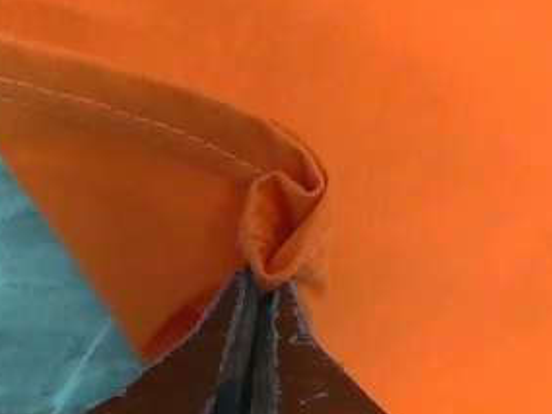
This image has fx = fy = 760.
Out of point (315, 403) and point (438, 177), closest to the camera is point (315, 403).
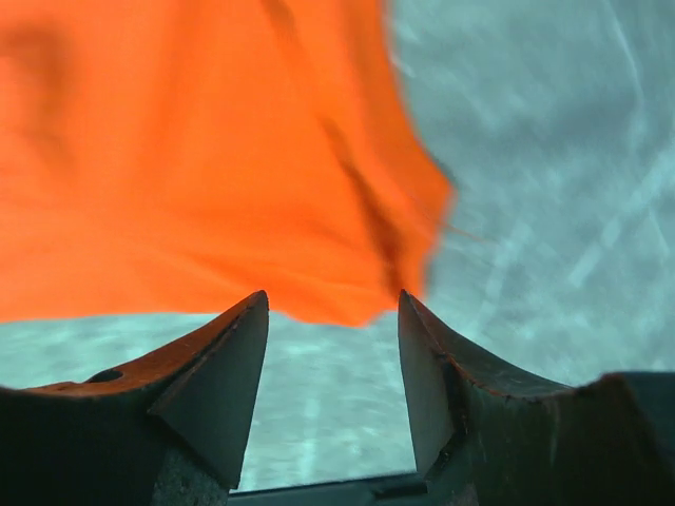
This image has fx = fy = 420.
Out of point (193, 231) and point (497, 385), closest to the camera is point (497, 385).
